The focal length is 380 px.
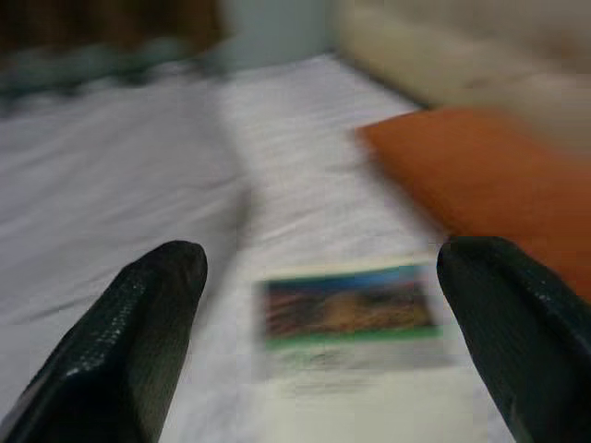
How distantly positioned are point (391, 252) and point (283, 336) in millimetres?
177

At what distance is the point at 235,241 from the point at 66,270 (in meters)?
0.200

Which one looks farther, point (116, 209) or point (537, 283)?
point (116, 209)

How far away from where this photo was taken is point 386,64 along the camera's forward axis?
85.1cm

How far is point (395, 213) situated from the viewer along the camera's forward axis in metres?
0.530

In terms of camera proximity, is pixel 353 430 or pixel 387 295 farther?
pixel 387 295

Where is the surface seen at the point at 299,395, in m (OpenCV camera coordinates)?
(0.001, 0.158, 0.340)

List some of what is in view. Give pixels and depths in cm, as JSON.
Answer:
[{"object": "booklet", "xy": [347, 310], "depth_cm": 40.7}]

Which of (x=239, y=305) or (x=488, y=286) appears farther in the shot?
(x=239, y=305)

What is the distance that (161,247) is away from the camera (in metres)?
0.092

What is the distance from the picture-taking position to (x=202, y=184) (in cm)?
56.7

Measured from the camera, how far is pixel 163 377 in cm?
7.3

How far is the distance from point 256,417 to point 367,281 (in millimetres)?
191

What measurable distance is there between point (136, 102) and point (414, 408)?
79.5 cm

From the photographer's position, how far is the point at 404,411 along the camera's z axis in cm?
33.0

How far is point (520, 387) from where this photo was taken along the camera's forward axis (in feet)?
0.228

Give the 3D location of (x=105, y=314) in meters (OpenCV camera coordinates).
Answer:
(-0.033, 0.016, 0.063)

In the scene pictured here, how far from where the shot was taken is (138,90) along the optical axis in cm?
85.6
